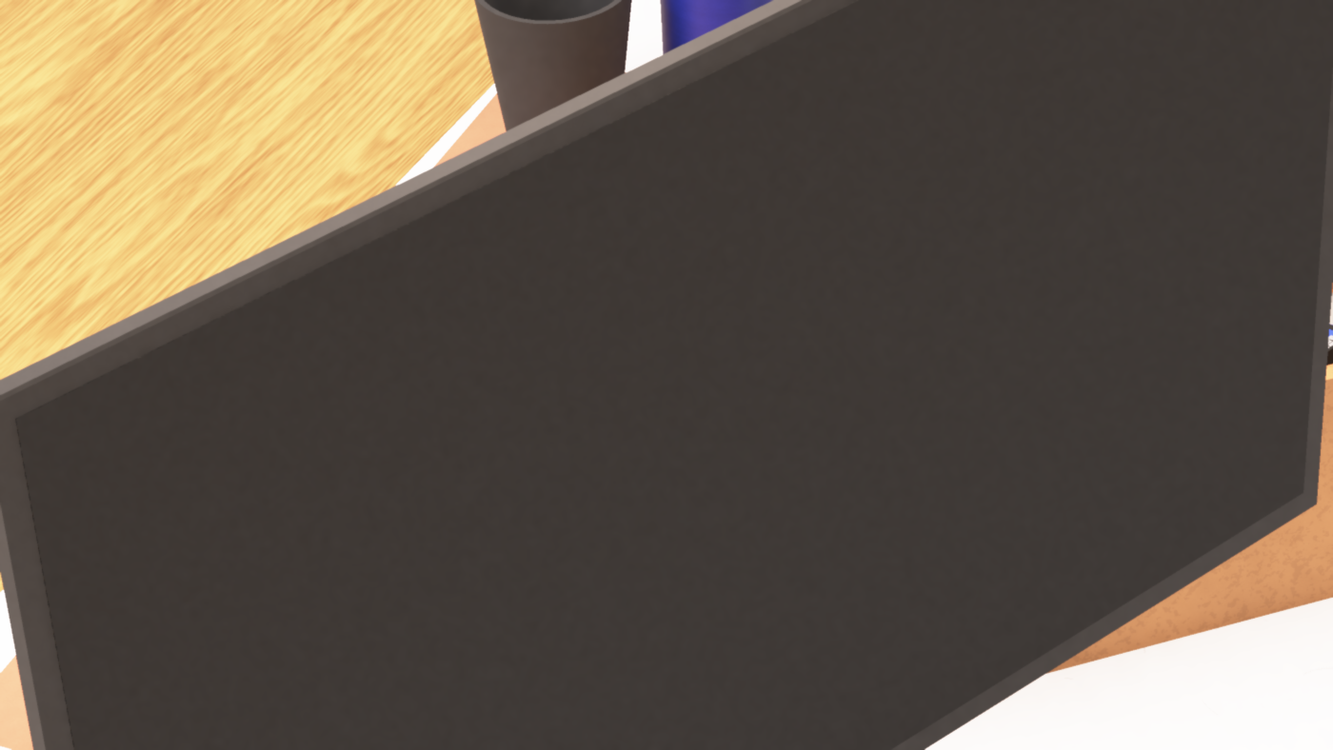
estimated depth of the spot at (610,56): 1.97m.
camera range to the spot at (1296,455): 1.56m.
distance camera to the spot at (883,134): 1.30m.
